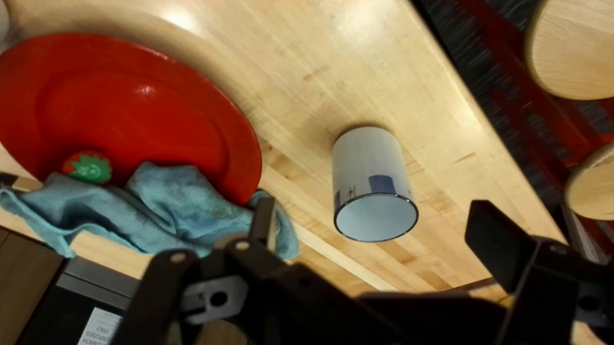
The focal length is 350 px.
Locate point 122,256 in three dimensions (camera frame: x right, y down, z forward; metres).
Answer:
(-0.294, 0.134, 0.561)

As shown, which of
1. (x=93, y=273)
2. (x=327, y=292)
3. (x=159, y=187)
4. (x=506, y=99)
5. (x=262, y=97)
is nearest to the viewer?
(x=327, y=292)

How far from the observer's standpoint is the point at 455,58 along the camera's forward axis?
138.5 centimetres

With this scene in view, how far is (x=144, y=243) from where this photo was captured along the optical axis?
437mm

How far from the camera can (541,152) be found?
145.1cm

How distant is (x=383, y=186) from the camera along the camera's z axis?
28.8cm

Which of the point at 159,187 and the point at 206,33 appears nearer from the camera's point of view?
the point at 206,33

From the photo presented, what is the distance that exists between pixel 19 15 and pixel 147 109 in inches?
4.52

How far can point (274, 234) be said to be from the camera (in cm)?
14.1

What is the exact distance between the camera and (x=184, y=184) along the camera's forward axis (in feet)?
1.236

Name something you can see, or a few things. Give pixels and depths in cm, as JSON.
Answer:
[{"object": "crumpled blue-green cloth towel", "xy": [183, 211], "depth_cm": 39.7}, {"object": "round red plate", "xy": [130, 105], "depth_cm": 33.6}]

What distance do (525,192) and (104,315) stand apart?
2.636 m

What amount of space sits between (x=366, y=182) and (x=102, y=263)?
0.506 meters

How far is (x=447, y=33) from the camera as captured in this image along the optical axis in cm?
131.3

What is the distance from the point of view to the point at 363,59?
1.004ft

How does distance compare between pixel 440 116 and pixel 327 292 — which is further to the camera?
pixel 440 116

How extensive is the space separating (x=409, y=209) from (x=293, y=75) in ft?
0.514

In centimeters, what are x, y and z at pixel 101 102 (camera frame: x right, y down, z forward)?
(-19.4, -6.7, 33.3)
